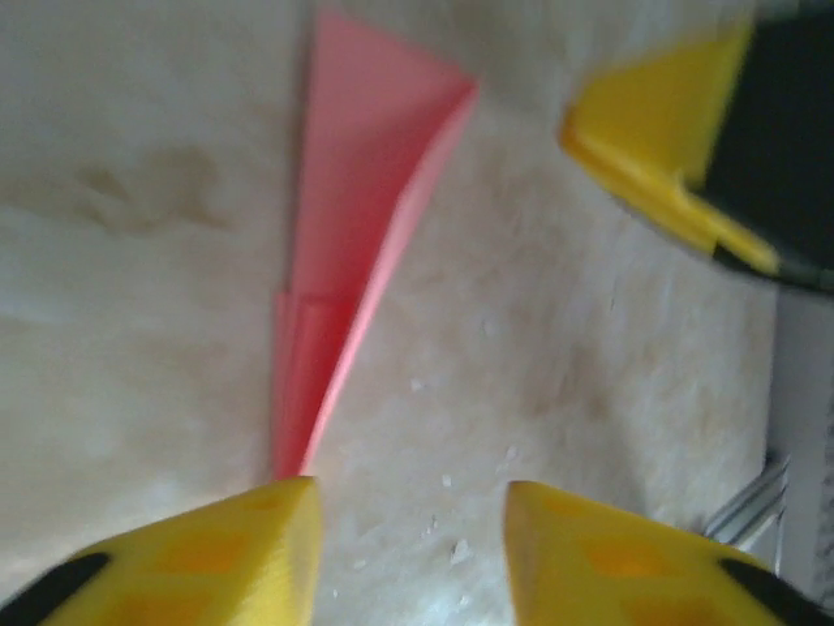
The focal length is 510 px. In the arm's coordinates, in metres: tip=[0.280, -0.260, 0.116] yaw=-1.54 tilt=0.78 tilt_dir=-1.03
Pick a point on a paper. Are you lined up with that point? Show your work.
Paper: pixel (388, 110)
Going straight down, the gripper lands at: (209, 392)
Offset right in the picture ≈ 0.074 m
Offset up in the picture ≈ 0.106 m
Picture right, in the arm's axes = (cos(yaw), sin(yaw)) = (cos(-1.54), sin(-1.54)) = (0.031, -1.000)
Picture up, in the arm's axes = (-sin(yaw), cos(yaw)) = (1.000, 0.031)
Move = offset right × picture right + offset up × picture up = 0.074 × (0.031, -1.000) + 0.106 × (1.000, 0.031) = (0.108, -0.071) m
Target = tip + move = (0.280, -0.260) + (0.108, -0.071) = (0.388, -0.331) m
Distance to move = √(0.108² + (-0.071)²) = 0.129 m
Lined up (within 0.02 m)? 0.129 ≥ 0.02, so no
